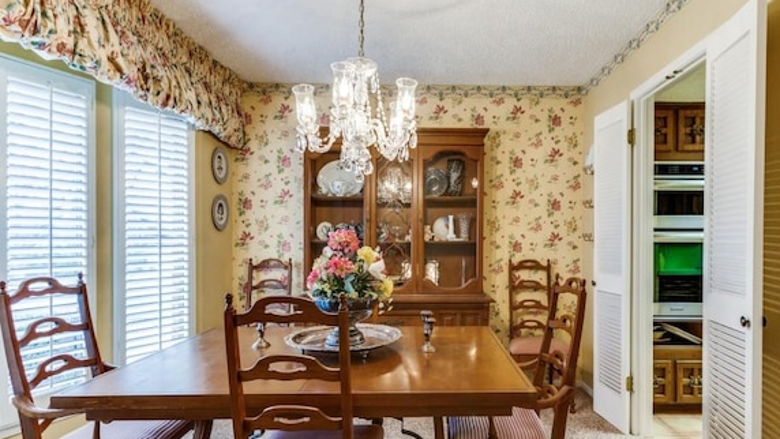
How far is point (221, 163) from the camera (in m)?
3.422
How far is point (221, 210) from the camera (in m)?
3.436
